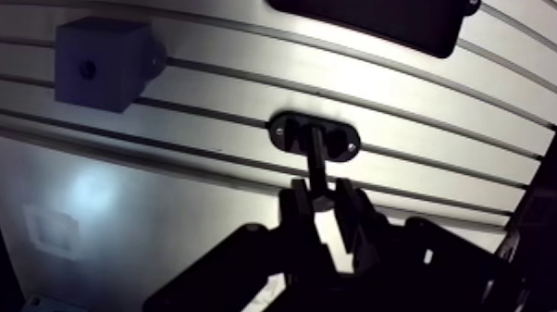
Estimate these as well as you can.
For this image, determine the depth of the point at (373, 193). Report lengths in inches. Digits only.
17.2
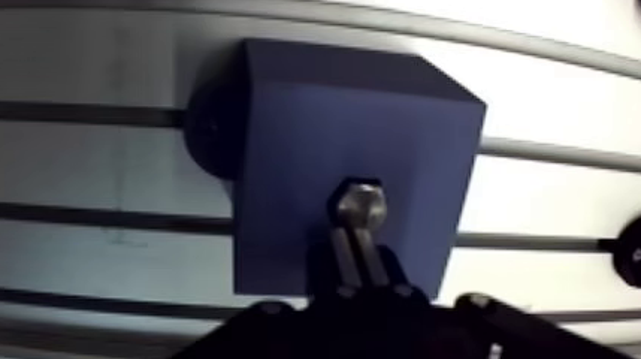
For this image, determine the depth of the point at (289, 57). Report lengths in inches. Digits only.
7.8
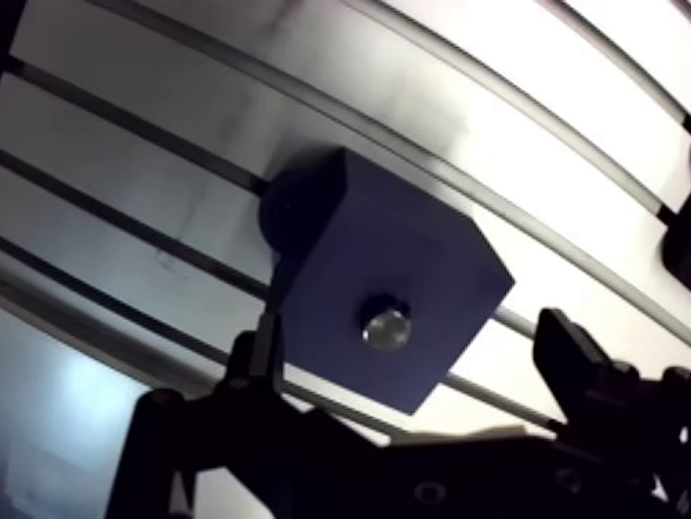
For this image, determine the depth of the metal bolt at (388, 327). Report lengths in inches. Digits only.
7.6
